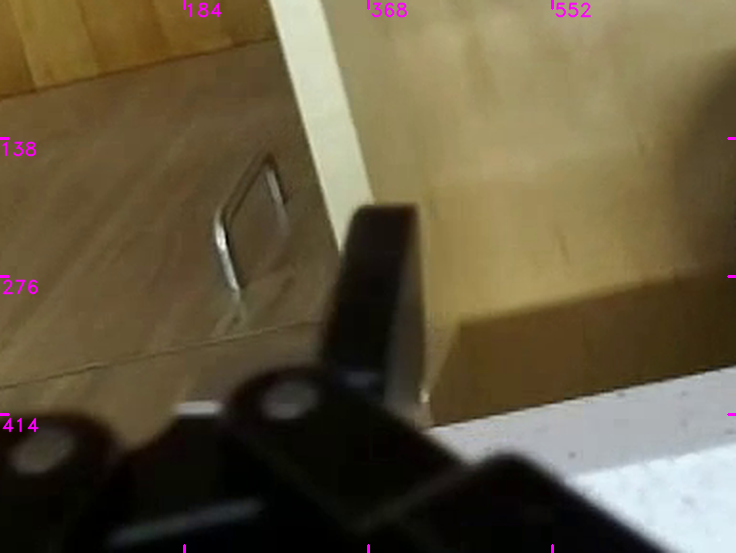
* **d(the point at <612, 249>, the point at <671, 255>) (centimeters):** 1.9
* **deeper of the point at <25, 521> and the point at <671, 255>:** point at <671, 255>
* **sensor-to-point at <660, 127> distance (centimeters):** 43.2
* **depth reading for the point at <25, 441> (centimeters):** 11.3
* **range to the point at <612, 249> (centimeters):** 44.9
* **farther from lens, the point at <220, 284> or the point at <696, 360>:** point at <220, 284>
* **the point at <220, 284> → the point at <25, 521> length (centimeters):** 48.1
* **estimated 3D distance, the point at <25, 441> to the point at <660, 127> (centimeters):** 34.5
